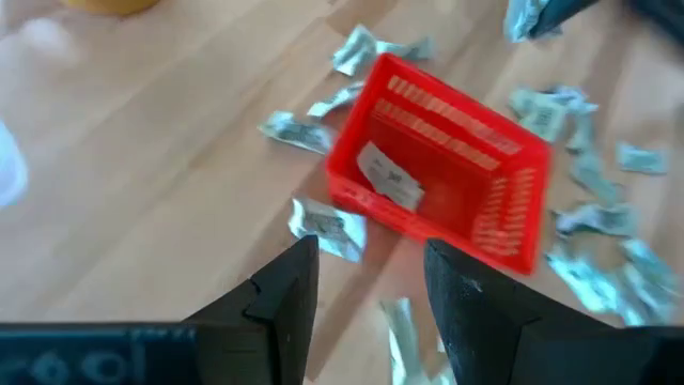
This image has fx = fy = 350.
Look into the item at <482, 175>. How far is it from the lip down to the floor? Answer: 5.7 cm.
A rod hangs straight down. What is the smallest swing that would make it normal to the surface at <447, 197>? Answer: 2°.
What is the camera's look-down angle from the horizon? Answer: 64°.
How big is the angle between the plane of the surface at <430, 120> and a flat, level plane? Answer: 85°.
